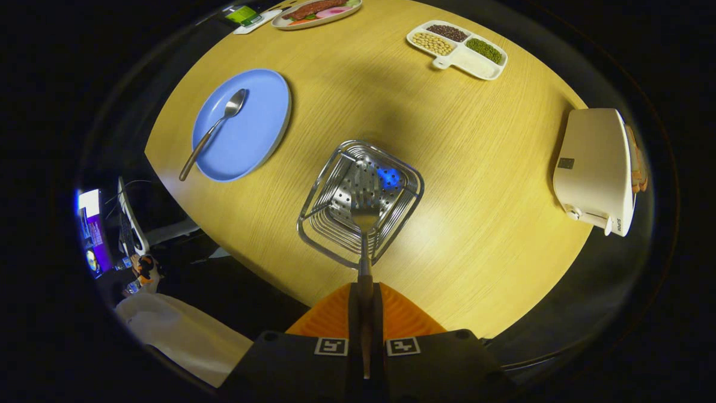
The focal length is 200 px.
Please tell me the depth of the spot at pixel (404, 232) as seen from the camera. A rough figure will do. Somewhere near 24 centimetres.
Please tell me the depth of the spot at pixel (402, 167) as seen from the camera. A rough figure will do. Somewhere near 22 centimetres.
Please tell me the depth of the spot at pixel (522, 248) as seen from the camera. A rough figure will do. Somewhere near 22 centimetres.
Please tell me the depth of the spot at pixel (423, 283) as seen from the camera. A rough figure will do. Somewhere near 25 centimetres.
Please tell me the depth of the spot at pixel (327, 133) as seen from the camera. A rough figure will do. Somewhere near 24 centimetres.
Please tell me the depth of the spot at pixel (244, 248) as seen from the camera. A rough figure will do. Somewhere near 28 centimetres.
